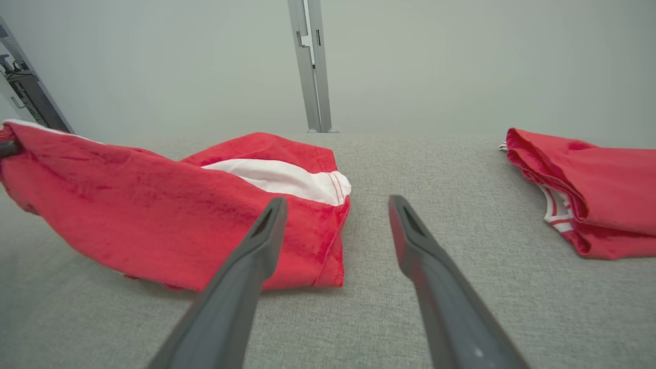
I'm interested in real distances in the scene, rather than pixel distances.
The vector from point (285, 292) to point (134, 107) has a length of 100.7 centimetres.
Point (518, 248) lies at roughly 20.4 centimetres from the camera.
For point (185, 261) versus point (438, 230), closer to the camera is point (185, 261).
